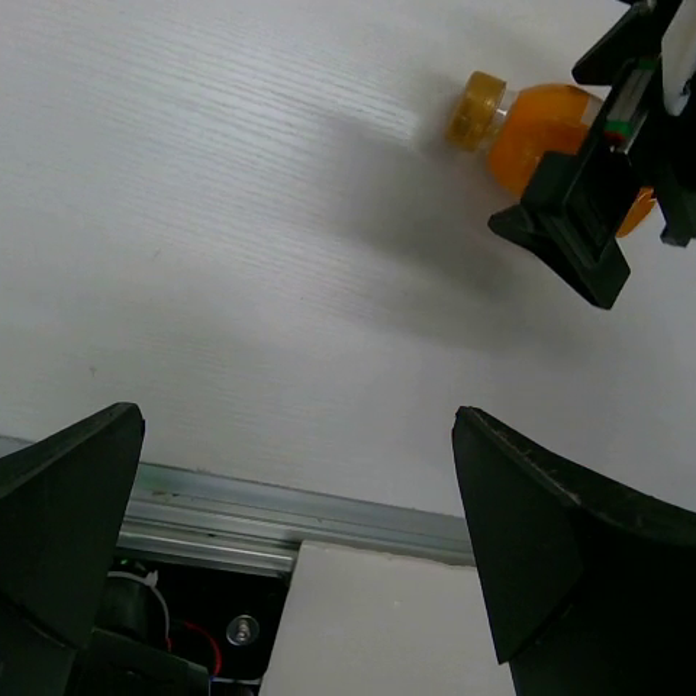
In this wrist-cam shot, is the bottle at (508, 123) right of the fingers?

Yes

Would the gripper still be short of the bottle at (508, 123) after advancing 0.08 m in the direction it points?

Yes

